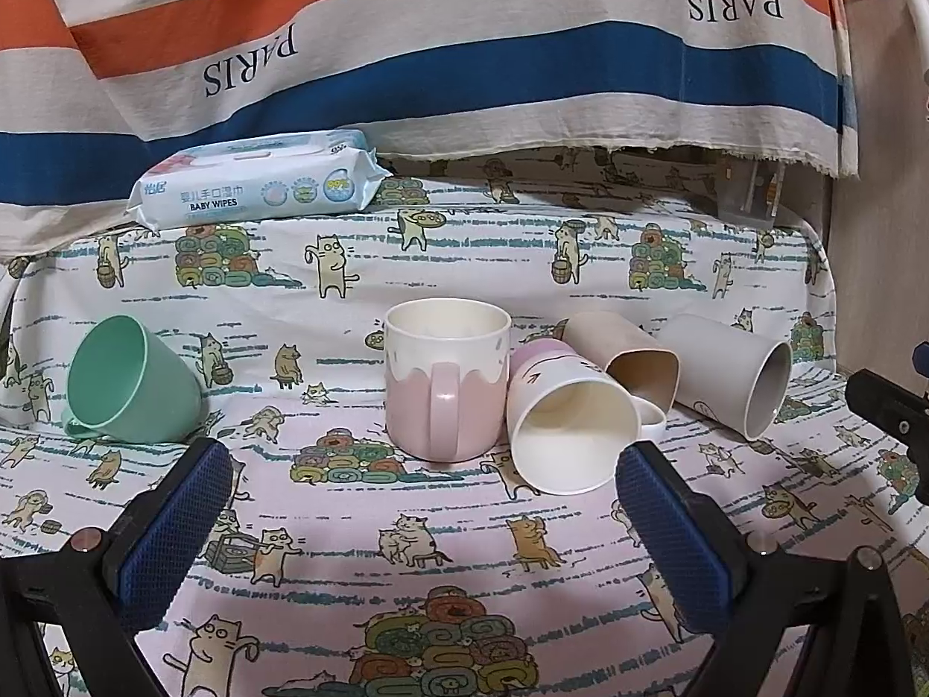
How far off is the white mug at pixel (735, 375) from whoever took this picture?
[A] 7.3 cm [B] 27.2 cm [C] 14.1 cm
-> B
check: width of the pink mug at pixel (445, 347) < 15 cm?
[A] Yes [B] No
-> A
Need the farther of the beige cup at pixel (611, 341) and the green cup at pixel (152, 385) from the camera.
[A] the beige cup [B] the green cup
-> A
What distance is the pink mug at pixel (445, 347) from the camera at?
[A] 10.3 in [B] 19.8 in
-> A
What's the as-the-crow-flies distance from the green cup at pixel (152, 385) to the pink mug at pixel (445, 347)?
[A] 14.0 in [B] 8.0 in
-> B
